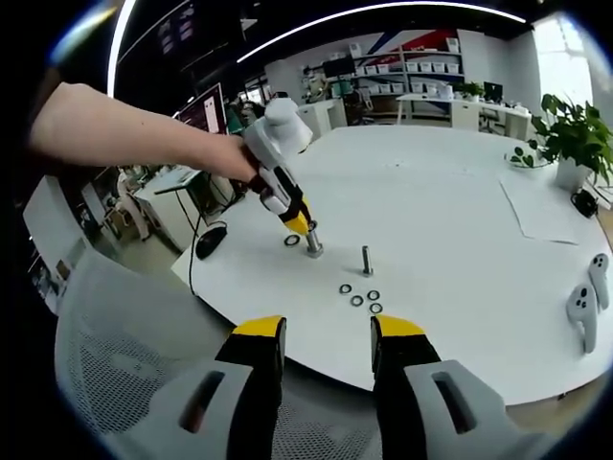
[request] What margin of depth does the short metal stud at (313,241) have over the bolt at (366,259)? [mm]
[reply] roughly 65 mm
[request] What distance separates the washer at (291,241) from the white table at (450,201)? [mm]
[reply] roughly 376 mm
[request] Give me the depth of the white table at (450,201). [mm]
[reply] roughly 398 mm
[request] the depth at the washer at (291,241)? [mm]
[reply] roughly 430 mm
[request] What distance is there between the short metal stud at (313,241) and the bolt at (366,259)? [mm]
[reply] roughly 106 mm
